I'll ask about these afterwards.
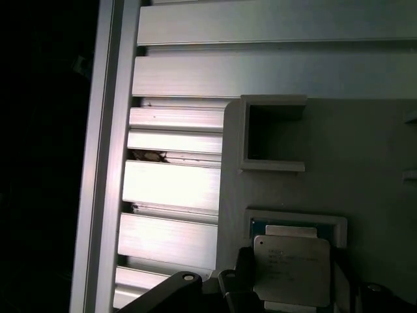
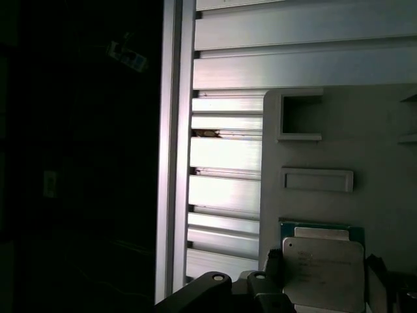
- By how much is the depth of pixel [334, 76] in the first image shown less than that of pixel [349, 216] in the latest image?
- 4.0cm.
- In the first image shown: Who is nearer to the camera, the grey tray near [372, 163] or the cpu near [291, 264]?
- The grey tray.
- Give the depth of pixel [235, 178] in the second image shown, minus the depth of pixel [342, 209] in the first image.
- 10.5cm.
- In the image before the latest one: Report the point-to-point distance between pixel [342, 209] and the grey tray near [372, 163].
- About 2.5cm.
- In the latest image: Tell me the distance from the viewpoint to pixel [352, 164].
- About 17.7cm.
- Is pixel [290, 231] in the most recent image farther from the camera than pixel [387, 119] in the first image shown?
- Yep.
